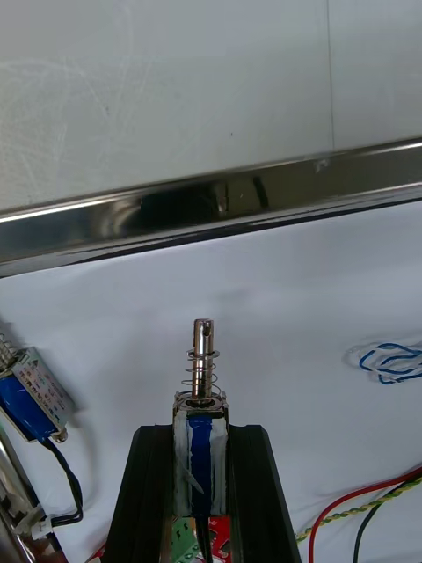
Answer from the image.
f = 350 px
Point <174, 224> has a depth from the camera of 8.4 centimetres.
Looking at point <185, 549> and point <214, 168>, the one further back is point <185, 549>.
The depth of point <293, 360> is 13.6 centimetres.
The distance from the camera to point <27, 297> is 11.6 centimetres.
